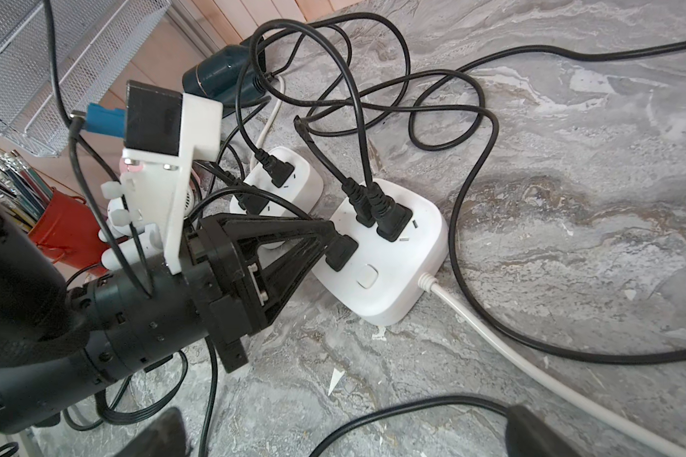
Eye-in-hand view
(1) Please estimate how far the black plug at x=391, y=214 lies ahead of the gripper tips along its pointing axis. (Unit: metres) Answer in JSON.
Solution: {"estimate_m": 0.166}
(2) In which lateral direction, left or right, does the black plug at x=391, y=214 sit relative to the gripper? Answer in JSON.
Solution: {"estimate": "right"}
